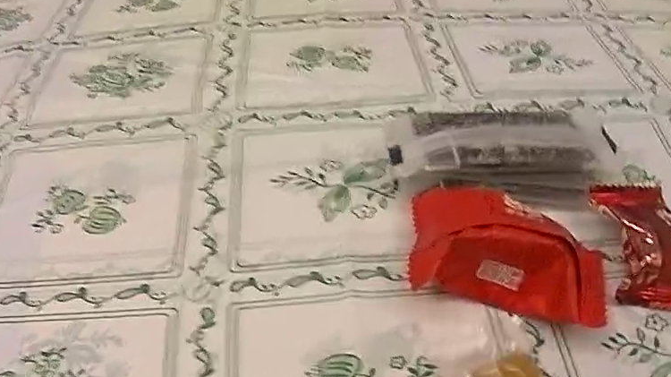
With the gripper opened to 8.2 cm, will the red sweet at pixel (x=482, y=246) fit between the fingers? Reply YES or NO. YES
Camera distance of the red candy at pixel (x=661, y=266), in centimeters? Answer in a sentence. From where the picture was taken, the red candy at pixel (x=661, y=266) is about 21.4 cm away.
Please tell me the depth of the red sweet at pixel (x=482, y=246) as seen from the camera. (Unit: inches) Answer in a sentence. The red sweet at pixel (x=482, y=246) sits 7.9 in from the camera.
